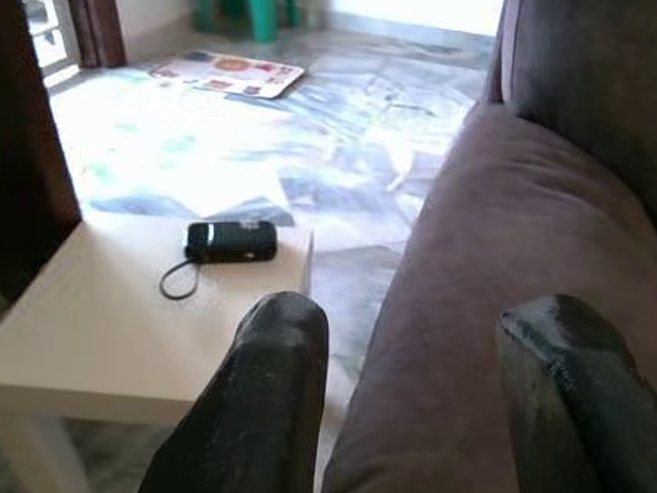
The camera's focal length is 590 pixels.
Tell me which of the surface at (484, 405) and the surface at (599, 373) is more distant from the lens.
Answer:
That's the surface at (484, 405).
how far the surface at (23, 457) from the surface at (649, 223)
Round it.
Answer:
0.78m
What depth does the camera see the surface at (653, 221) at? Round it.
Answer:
0.65m or so.
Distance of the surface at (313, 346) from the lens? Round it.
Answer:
Estimated at 0.09m.
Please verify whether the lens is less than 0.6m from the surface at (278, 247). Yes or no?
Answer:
no
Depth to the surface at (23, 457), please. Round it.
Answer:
It's about 0.72m away.
